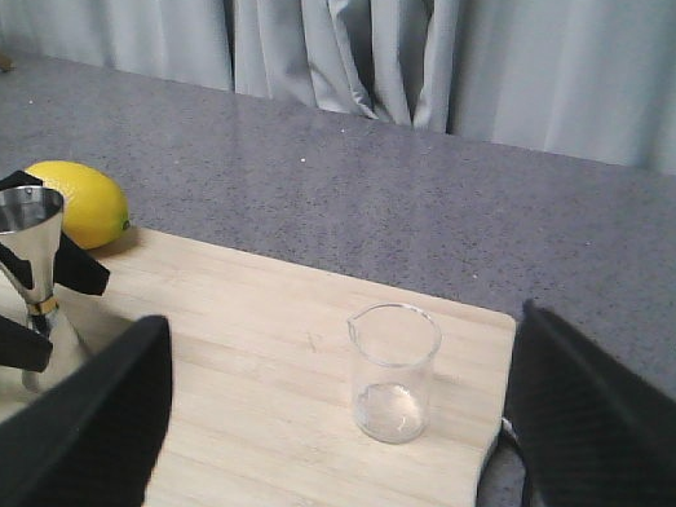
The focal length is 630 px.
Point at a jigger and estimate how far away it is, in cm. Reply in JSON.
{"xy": [18, 220], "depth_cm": 34.0}
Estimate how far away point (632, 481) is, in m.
0.078
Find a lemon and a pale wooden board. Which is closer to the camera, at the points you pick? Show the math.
Lemon: at (96, 211), depth ≈ 45.8 cm
Pale wooden board: at (263, 433), depth ≈ 34.8 cm
Depths: 34.8 < 45.8
Closer to the camera: pale wooden board
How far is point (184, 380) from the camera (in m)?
0.378
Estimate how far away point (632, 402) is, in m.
0.084
